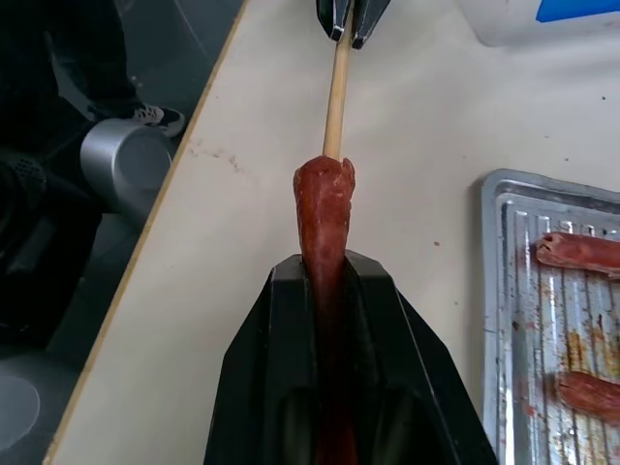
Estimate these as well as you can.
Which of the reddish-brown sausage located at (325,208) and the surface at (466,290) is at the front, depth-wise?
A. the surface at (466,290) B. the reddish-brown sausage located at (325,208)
B.
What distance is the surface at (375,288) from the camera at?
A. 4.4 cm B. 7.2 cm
B.
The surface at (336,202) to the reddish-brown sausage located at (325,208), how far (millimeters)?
3 mm
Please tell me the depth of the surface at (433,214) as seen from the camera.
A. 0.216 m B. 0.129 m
A.
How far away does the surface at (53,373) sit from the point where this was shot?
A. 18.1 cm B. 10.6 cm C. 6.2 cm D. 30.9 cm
D.
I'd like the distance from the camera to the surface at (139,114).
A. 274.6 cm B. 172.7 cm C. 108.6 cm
C.
